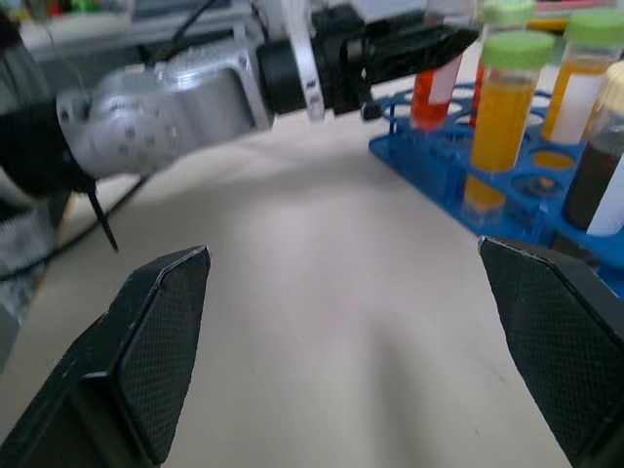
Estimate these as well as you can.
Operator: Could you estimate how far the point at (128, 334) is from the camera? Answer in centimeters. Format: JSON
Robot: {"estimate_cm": 6.0}
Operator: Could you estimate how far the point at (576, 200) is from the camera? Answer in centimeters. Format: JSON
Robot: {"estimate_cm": 19.1}
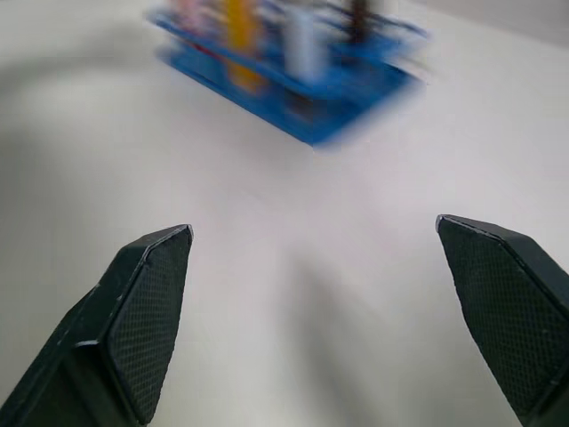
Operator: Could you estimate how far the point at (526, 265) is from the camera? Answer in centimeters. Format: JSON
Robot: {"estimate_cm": 6.7}
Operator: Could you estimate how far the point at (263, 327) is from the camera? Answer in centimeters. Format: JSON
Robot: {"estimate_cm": 16.3}
